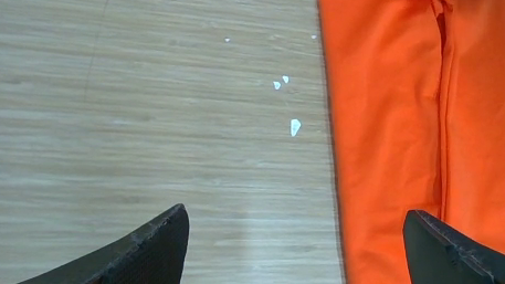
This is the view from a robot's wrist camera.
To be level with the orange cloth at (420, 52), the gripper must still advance 279 millimetres.
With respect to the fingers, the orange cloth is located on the right.
